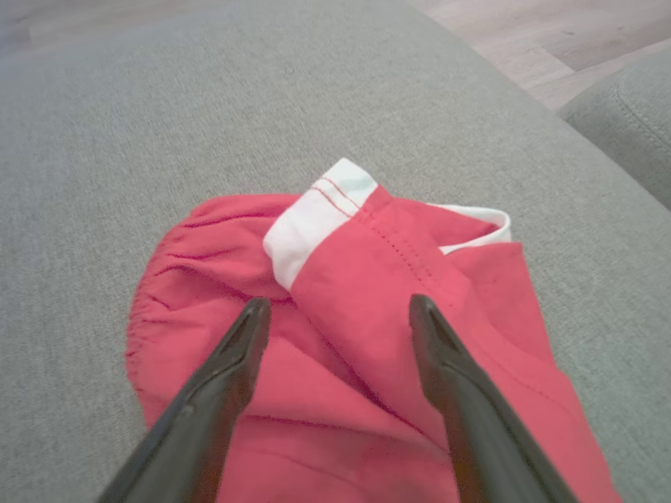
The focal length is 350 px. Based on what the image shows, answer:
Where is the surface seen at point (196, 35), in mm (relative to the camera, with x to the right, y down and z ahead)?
(-115, -178, 294)

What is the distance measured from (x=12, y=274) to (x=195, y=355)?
0.458ft

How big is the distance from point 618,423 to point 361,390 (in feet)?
0.362

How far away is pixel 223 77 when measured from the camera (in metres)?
0.254

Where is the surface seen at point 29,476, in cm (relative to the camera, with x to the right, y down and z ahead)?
(-11.9, 8.7, 12.1)

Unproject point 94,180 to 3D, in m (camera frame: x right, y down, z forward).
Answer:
(-0.139, -0.041, 0.198)

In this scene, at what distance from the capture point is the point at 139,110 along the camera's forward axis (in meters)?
0.233

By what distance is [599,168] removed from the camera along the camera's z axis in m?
0.230

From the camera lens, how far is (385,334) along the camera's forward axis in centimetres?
10.6

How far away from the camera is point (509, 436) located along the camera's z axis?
5.9 cm

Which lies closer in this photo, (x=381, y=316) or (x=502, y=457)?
(x=502, y=457)

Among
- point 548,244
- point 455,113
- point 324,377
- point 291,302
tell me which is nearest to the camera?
point 324,377

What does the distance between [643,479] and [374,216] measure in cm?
14.2

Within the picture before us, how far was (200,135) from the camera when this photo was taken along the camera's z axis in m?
0.217

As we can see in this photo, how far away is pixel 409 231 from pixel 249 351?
2.82 inches

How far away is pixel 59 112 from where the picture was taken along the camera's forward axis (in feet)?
0.776

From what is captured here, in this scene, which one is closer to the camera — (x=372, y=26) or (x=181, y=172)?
(x=181, y=172)

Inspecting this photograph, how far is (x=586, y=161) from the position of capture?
232 millimetres

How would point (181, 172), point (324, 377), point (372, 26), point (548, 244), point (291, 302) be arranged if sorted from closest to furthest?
point (324, 377) → point (291, 302) → point (548, 244) → point (181, 172) → point (372, 26)

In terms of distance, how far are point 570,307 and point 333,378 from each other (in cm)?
12.5

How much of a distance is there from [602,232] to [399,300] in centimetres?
15.1

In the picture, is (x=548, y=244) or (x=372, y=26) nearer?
(x=548, y=244)

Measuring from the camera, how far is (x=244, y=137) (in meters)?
0.216
